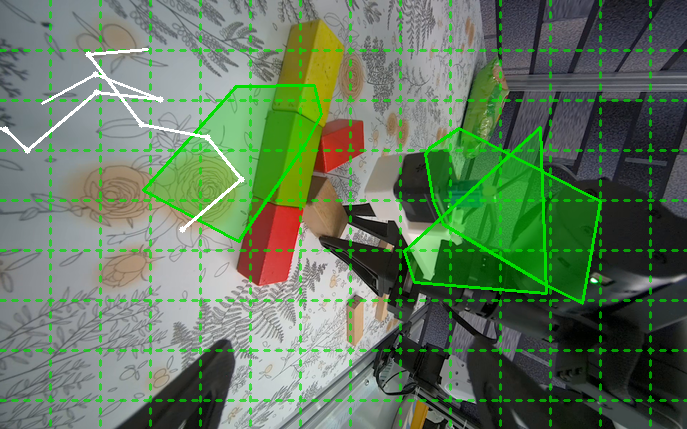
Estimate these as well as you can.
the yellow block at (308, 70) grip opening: 4 cm
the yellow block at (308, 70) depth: 16 cm
